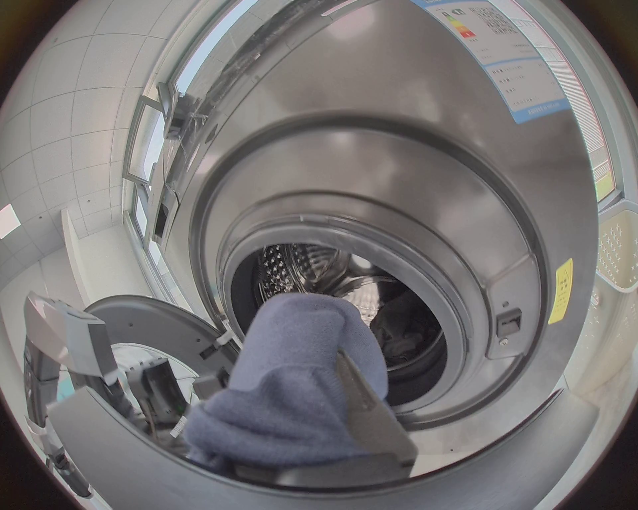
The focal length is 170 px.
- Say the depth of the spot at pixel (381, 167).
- 9.3 cm.
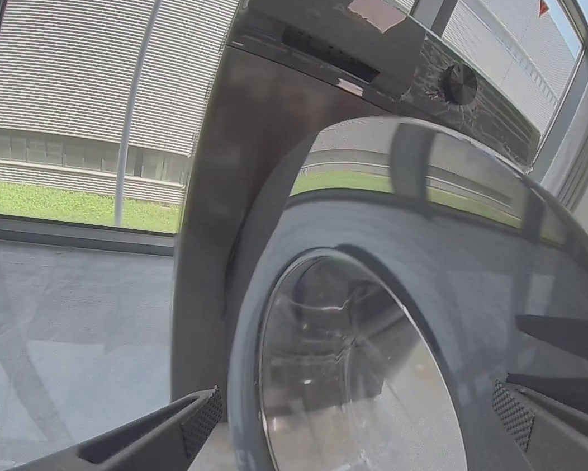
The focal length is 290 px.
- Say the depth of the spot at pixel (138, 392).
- 61.0 cm.
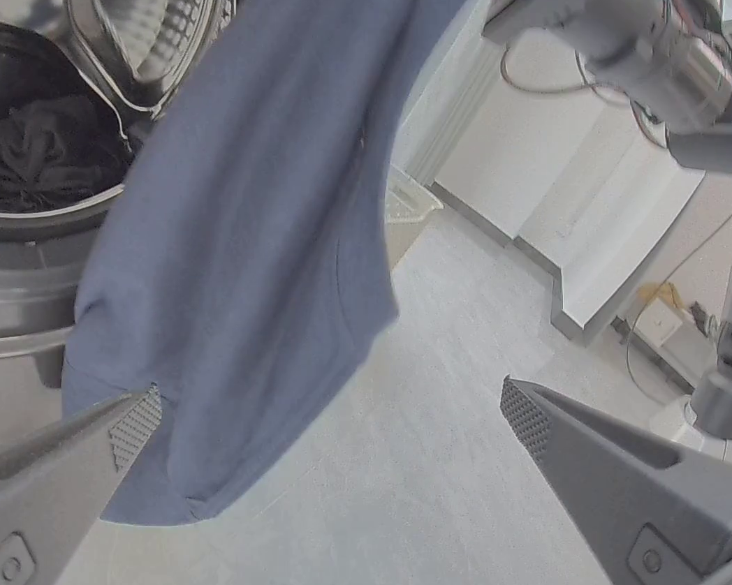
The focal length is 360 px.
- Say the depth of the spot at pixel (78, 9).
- 24.7 cm.
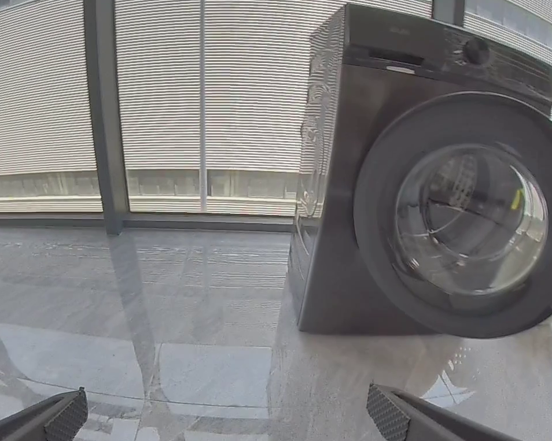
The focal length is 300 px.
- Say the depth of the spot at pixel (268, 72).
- 123.4 cm.
